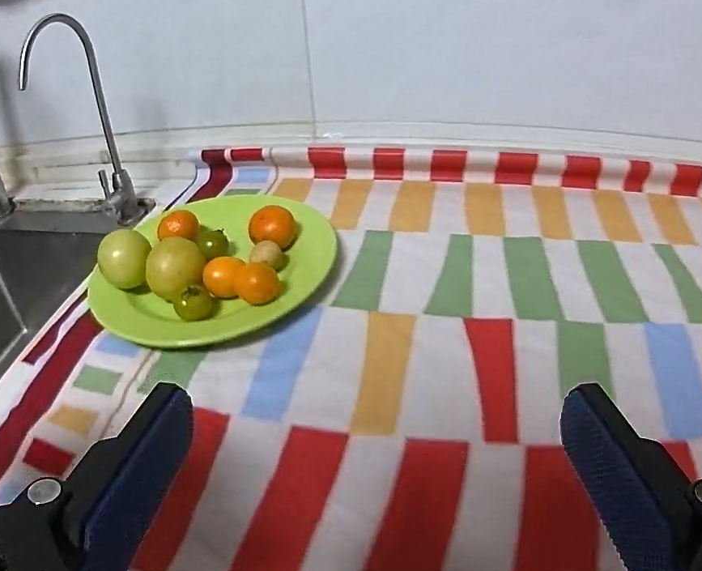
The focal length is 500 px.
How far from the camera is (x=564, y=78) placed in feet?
1.51

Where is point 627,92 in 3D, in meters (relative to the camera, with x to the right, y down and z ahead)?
(0.298, -0.204, 0.451)

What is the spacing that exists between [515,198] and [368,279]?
0.653 feet

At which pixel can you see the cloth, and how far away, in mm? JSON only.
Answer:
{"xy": [533, 336], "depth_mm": 333}

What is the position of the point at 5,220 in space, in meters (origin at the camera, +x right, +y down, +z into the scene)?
(-0.512, -0.083, 0.604)

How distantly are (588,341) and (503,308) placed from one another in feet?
0.23

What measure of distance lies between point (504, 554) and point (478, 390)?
4.37 inches

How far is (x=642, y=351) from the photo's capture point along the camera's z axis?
0.31 meters

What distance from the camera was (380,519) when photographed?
0.775ft

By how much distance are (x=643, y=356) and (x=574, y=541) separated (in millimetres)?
152

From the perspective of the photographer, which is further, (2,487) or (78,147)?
(78,147)

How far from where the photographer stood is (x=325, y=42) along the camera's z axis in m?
0.49

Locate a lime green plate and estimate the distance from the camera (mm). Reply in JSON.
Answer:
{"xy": [310, 282], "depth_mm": 375}

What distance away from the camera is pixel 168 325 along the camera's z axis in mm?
354

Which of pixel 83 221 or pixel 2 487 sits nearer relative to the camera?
pixel 2 487

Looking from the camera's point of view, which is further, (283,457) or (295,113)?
(295,113)

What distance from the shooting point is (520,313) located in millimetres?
354

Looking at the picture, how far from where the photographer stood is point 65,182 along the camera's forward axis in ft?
2.11

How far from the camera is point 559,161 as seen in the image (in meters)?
0.49
